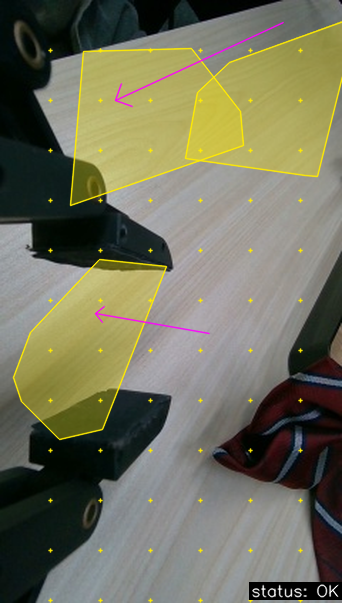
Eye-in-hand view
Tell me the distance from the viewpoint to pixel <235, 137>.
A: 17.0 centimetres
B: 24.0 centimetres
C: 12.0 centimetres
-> B
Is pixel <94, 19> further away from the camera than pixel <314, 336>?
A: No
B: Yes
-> B
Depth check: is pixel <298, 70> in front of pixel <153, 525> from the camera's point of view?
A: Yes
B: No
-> B
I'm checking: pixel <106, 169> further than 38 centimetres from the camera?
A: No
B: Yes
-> A
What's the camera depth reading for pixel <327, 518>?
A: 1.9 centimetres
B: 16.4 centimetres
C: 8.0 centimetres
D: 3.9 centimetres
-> B
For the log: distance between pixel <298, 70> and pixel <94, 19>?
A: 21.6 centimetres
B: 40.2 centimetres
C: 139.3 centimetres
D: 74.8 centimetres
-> A
